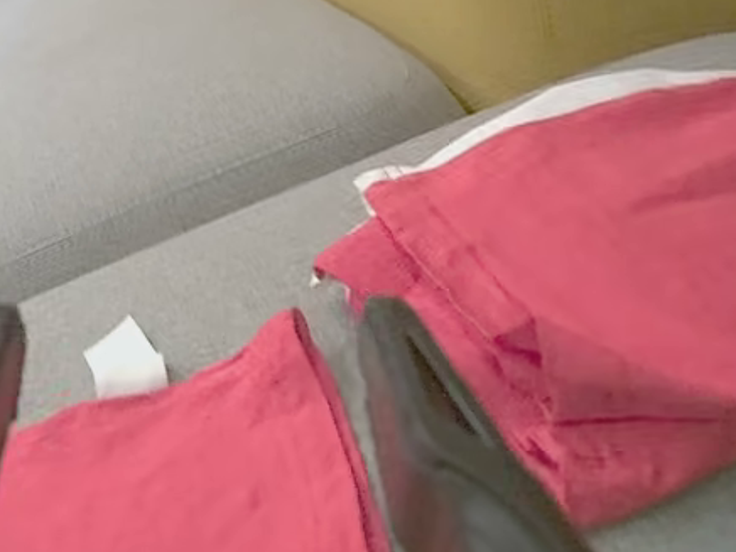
1. Checking: how far is pixel 120,75 from my camera right now?
That's 69.6 cm.
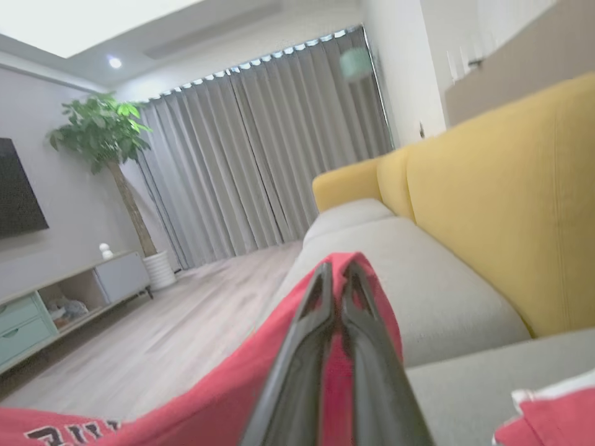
2. Checking: how far is pixel 47,117 from my camera right now?
That's 293.8 cm.
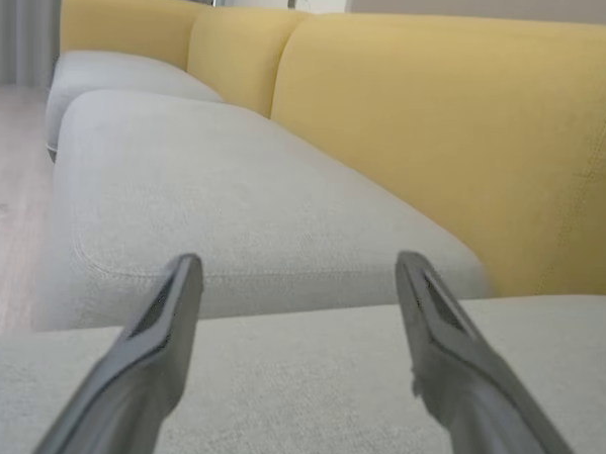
3. Checking: how far is pixel 284,49 from my camera right now?
That's 152.2 cm.
